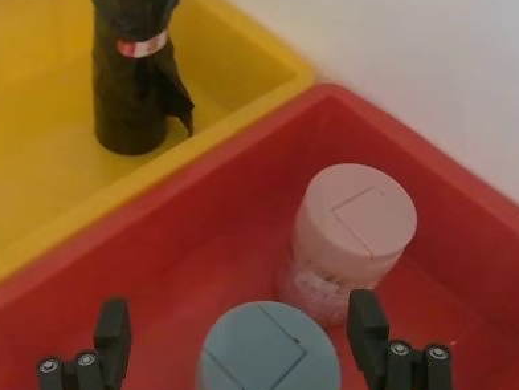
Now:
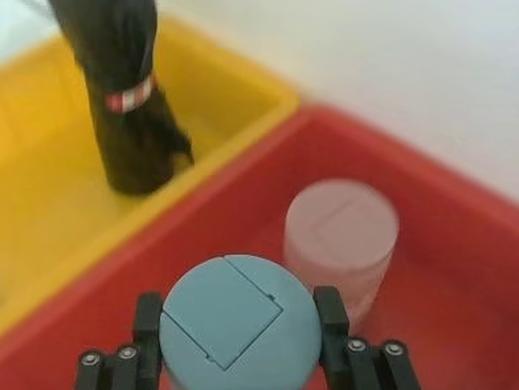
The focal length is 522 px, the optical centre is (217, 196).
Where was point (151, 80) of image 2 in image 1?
[167, 29]
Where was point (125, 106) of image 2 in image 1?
[137, 51]
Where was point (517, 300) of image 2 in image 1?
[507, 302]
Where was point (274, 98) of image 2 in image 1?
[289, 71]
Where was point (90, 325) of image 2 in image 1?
[82, 286]
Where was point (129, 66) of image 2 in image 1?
[151, 9]
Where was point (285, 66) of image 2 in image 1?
[302, 38]
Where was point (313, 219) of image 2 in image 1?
[333, 199]
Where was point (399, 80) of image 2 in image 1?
[426, 68]
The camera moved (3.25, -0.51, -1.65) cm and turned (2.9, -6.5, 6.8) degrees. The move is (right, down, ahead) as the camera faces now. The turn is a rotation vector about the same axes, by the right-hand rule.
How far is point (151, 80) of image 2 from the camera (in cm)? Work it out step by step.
Same point in image 1: (167, 29)
Lens distortion: small
Corrected for the turn = (167, 29) rotated by (-2.9, 6.5, -6.8) degrees = (209, 62)
Parallax in x = 209 - 151 = 58 px
Pixels from centre = 209 - 217 = -8 px
Depth = (focal length * move right - pixels from centre * move ahead) / parallax = (522 * 3.25 - (-8) * (-1.65)) / 58 = (1696.5 - 13.2) / 58 = 1683.3 / 58 = 29.0 cm
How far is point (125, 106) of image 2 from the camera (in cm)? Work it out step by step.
Same point in image 1: (137, 51)
Lens distortion: small
Corrected for the turn = (137, 51) rotated by (-2.9, 6.5, -6.8) degrees = (183, 87)
Parallax in x = 183 - 125 = 58 px
Pixels from centre = 183 - 217 = -34 px
Depth = (focal length * move right - pixels from centre * move ahead) / parallax = (522 * 3.25 - (-34) * (-1.65)) / 58 = (1696.5 - 56.1) / 58 = 1640.4 / 58 = 28.3 cm
